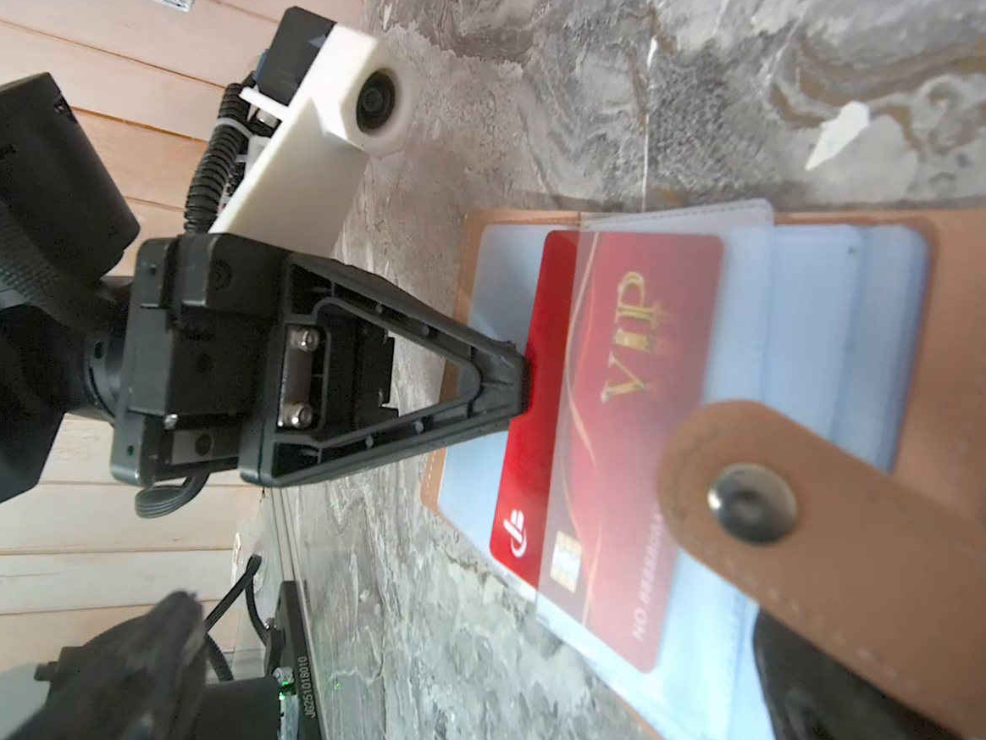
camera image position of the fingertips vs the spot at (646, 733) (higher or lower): higher
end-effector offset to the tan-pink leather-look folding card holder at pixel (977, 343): 0.068 m right; 0.048 m up; 0.005 m forward
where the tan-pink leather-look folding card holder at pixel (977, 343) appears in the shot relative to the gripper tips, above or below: above
